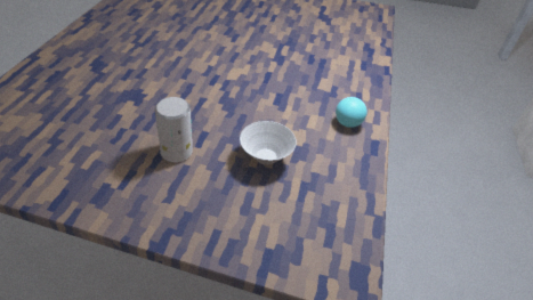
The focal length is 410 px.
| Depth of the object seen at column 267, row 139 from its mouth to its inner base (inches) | 1.9 |
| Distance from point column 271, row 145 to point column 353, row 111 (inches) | 7.6 |
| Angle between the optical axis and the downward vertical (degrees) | 45 |
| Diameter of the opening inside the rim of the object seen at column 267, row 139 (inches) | 4.3 |
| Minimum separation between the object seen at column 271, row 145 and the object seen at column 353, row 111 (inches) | 5.4 |
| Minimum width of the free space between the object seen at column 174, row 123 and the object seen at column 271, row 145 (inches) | 3.8 |
